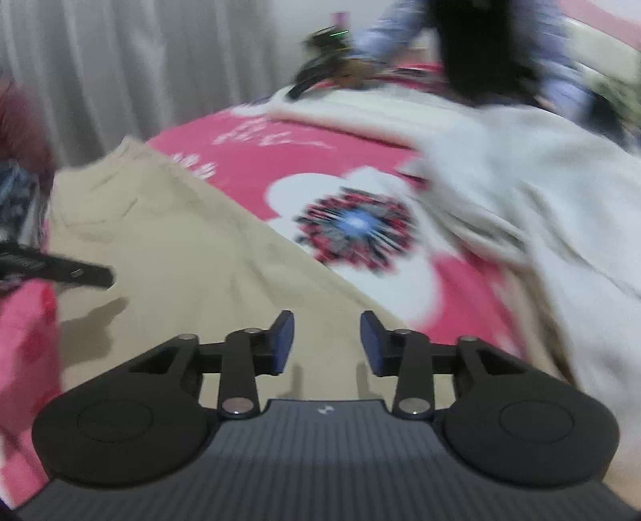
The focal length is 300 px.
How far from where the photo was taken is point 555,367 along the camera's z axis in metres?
0.151

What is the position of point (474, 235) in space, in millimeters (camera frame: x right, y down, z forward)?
(137, -29, 248)

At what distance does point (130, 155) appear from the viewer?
0.460 meters

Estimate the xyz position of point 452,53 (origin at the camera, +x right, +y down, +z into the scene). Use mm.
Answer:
(339, -568, 589)

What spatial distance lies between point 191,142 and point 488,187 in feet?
1.710

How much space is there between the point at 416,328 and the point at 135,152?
0.566m

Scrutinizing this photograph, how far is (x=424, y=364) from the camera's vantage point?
7.8cm

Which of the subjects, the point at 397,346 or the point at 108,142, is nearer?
the point at 397,346

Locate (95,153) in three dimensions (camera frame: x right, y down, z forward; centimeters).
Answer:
(-98.4, -48.9, 93.4)

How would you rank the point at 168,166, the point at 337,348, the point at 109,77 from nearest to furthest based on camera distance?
the point at 337,348 < the point at 168,166 < the point at 109,77

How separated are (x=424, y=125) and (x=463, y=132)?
0.206 meters

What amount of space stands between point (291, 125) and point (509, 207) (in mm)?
438

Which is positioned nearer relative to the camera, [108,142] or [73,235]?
[73,235]

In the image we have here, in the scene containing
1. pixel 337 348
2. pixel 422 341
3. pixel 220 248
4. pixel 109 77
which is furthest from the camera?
pixel 109 77

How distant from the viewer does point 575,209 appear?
0.183 metres

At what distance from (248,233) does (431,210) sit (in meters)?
0.197

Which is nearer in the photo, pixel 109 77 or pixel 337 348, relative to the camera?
pixel 337 348

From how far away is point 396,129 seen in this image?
444 mm

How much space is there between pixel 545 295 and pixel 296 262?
0.218 metres

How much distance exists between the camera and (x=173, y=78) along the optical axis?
102.6 cm

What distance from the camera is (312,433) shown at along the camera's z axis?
0.051 m

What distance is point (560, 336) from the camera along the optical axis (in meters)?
0.154

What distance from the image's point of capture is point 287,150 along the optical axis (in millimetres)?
453
